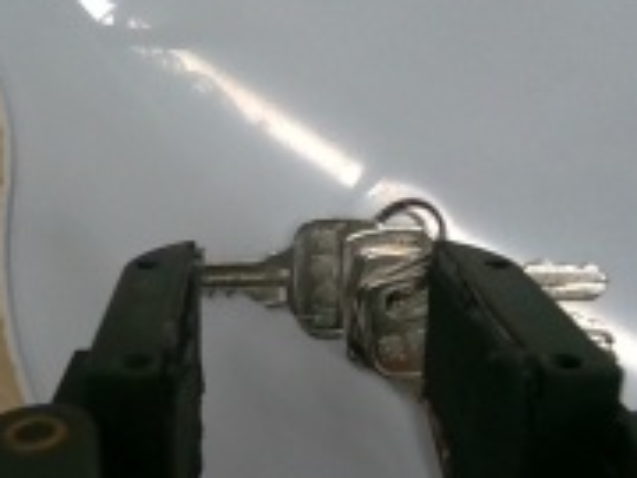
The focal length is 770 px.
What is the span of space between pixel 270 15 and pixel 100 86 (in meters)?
0.04

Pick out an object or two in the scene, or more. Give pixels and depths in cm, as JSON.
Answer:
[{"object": "white tray", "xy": [603, 69], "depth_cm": 16.3}]

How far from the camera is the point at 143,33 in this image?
0.17 m

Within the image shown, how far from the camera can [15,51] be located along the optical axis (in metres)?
0.17

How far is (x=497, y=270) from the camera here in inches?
3.85

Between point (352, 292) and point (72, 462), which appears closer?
point (72, 462)

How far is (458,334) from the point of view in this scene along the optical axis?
9.3 centimetres

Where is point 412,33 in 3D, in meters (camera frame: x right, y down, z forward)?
(0.019, -0.043, 0.165)

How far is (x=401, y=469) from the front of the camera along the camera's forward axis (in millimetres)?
153

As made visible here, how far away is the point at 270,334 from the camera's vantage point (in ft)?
0.52

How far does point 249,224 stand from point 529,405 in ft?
0.31

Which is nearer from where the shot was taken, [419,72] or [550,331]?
[550,331]

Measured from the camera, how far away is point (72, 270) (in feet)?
0.52

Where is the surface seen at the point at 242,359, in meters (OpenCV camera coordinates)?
(-0.016, 0.025, 0.157)

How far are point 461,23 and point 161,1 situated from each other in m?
0.07

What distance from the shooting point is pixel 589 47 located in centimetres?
16.3
